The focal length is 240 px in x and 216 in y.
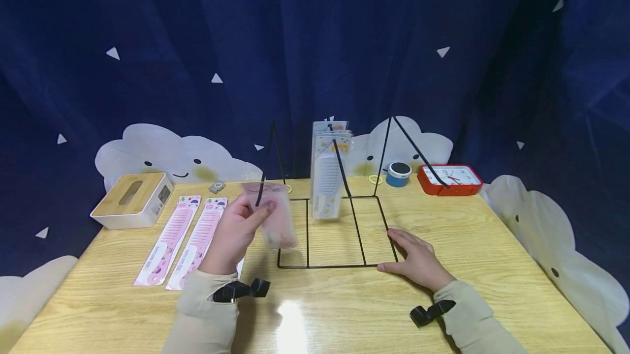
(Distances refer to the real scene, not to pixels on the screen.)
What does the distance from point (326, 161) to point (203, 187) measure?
0.445 metres

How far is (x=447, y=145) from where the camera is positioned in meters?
0.636

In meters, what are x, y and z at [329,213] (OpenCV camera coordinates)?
(0.039, 0.094, 0.541)

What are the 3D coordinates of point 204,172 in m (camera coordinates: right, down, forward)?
(-0.308, -0.012, 0.671)

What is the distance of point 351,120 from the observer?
1.864ft

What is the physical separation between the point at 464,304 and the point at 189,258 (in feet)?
1.734

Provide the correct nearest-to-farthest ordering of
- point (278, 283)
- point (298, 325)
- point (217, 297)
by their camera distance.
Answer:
point (217, 297) → point (298, 325) → point (278, 283)

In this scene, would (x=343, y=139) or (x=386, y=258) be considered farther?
(x=386, y=258)

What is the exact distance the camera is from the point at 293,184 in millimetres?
691

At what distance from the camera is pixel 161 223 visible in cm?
59.4

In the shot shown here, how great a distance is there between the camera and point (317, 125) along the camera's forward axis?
419 mm

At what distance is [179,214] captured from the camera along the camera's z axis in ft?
1.997

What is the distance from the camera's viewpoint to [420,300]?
0.443m

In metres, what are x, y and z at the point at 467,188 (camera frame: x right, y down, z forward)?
(0.416, 0.037, 0.633)

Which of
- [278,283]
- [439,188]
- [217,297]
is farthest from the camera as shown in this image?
[439,188]

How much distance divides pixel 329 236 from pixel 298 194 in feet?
0.535

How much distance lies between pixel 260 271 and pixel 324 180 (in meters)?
0.252

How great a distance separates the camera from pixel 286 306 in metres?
0.440

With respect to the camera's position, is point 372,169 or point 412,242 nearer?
point 412,242

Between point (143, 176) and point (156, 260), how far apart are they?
0.876 feet

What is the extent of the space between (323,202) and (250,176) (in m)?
0.288

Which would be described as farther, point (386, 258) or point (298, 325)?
point (386, 258)

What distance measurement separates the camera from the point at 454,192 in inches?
24.94
